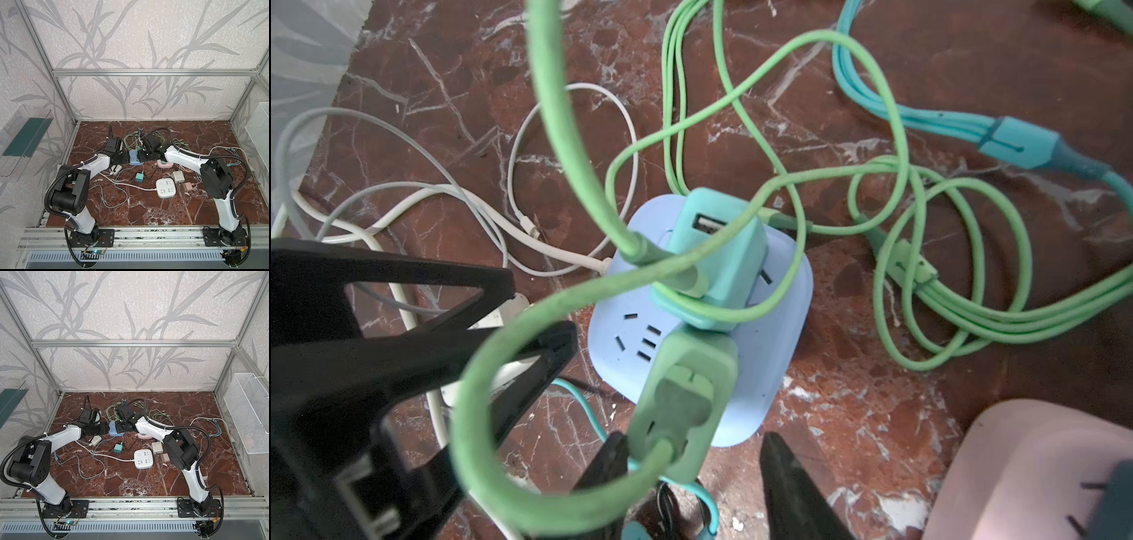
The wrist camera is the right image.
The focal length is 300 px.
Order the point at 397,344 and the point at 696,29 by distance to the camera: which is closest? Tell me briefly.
Closer: the point at 397,344
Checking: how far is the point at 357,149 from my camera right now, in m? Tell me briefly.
Roughly 0.283 metres.
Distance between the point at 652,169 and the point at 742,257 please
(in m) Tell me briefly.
My estimate is 0.121 metres.
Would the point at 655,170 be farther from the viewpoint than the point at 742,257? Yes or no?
Yes.
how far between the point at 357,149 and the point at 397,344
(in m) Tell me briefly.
Best guess: 0.333 metres.
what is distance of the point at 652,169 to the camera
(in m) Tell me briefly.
The depth is 0.194 metres.
